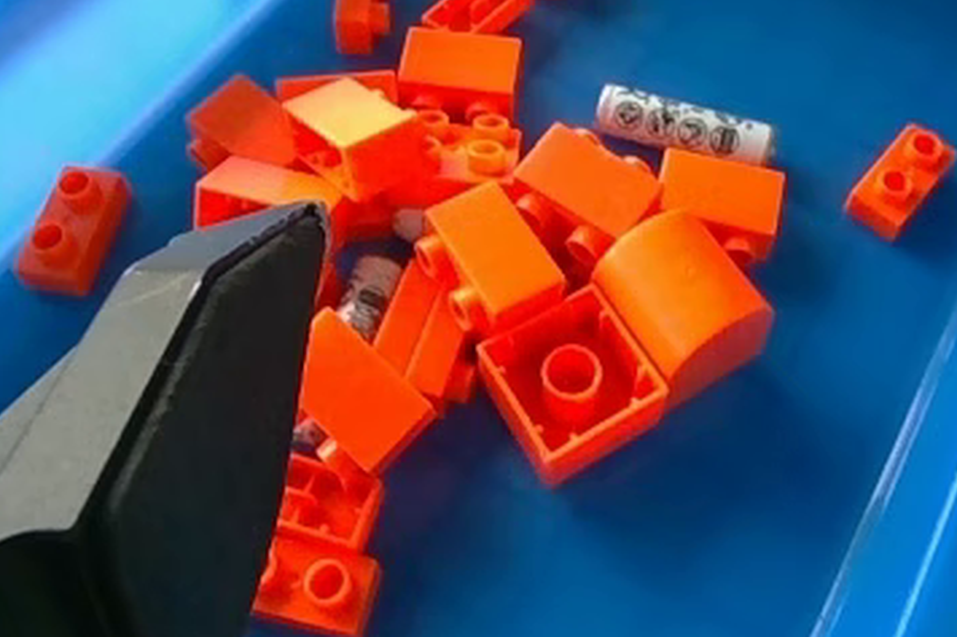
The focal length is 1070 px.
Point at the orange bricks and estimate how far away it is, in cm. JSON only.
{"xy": [544, 264], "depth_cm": 21.9}
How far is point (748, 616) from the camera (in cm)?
20.8
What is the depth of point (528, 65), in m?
0.28
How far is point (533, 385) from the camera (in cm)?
21.7
